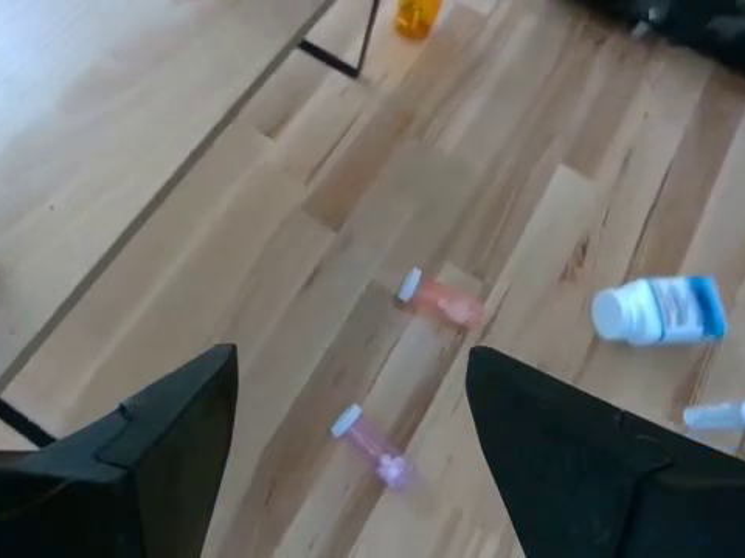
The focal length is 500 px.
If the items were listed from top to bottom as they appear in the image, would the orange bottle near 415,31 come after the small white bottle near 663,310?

No

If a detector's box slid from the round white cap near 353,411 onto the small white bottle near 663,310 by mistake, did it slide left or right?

Right

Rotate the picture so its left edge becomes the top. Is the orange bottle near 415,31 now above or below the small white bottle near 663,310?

Above

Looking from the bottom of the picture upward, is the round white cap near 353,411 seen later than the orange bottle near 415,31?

No

